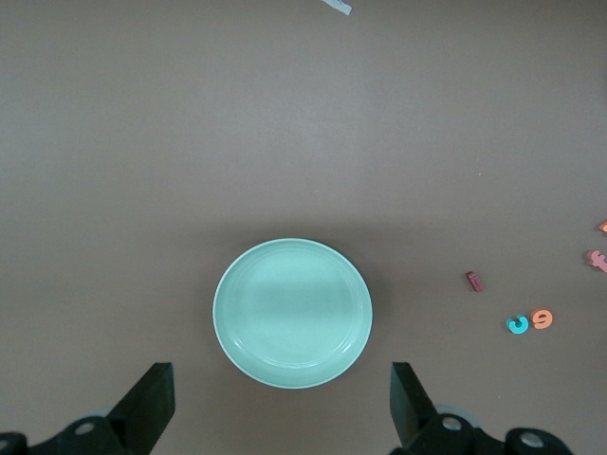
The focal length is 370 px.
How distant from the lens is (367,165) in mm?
450

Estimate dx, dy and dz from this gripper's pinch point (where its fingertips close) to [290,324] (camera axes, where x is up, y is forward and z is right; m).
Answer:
(-0.060, 0.317, -0.010)

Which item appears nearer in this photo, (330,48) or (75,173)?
(330,48)

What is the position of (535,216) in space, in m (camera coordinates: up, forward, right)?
(0.019, 0.456, 0.287)

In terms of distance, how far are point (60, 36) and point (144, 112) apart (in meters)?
0.128

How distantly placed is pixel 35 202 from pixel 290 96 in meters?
0.350

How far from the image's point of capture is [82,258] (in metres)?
0.475

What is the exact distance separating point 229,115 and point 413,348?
14.96 inches

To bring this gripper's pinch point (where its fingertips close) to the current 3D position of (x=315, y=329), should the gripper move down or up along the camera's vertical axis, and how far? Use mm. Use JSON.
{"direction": "down", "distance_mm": 66}

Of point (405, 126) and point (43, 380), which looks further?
point (43, 380)

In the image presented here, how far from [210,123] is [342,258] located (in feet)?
0.751

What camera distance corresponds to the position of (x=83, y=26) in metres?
0.428

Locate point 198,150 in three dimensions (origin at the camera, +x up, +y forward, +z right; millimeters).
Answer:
(100, 450, -132)

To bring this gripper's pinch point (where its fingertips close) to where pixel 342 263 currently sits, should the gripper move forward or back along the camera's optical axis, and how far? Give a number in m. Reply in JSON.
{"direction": "forward", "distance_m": 0.290}

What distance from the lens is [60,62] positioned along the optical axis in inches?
17.13

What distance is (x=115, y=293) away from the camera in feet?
1.581

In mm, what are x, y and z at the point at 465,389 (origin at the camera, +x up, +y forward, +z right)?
(-214, 496, 216)

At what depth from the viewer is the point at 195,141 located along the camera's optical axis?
44.8 centimetres

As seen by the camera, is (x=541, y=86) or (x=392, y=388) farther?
(x=541, y=86)

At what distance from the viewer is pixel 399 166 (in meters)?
0.450

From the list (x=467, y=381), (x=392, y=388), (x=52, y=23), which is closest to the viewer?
(x=392, y=388)

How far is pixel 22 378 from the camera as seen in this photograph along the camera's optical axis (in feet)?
1.652

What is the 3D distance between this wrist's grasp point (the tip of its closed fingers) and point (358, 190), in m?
0.321

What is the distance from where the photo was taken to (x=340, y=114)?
0.441m

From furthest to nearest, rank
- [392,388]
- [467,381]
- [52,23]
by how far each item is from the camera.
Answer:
1. [467,381]
2. [52,23]
3. [392,388]

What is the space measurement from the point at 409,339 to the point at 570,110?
1.126 ft

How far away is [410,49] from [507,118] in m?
0.144
